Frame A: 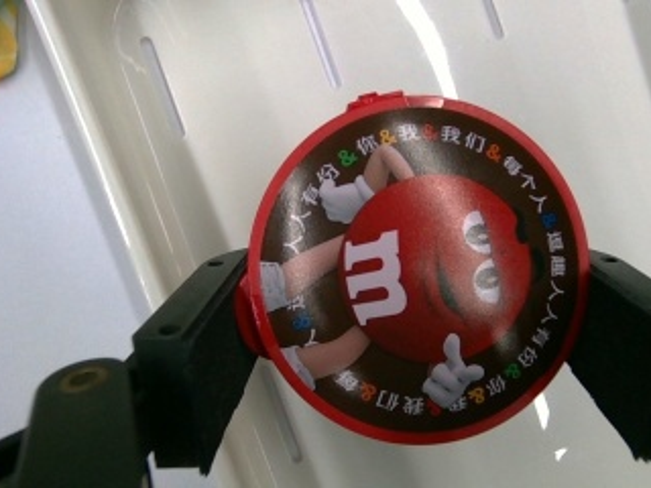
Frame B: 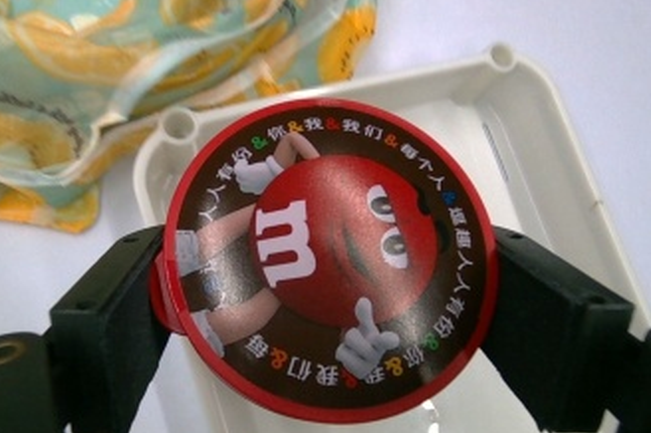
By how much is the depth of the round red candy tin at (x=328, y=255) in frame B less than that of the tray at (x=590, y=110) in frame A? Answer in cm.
8.7cm

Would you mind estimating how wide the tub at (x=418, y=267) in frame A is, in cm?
6.3cm

